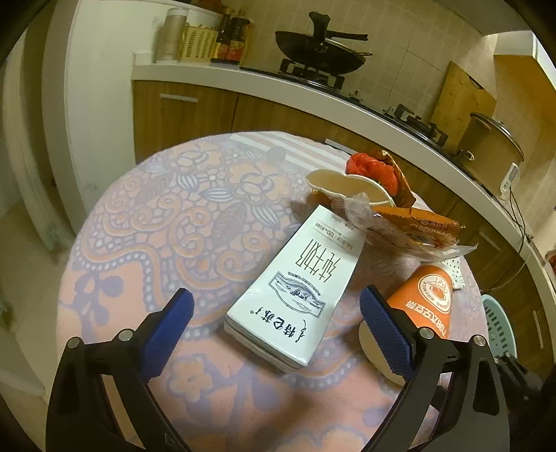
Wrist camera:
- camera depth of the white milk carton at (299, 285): 0.134 m
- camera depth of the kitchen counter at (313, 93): 0.372 m
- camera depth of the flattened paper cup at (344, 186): 0.222 m
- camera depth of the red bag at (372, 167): 0.261 m
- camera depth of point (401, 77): 0.661 m
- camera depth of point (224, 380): 0.108 m
